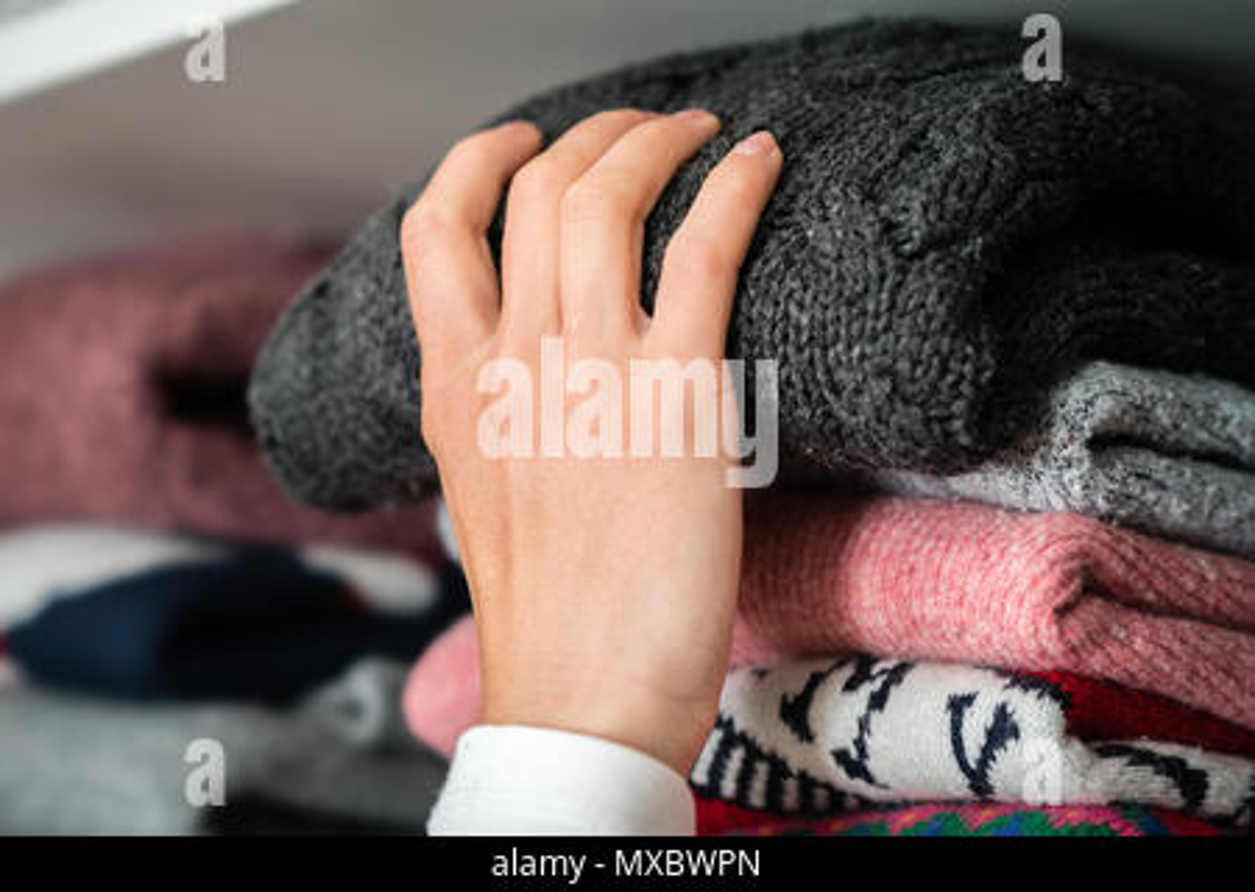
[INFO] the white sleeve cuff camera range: 606 mm.
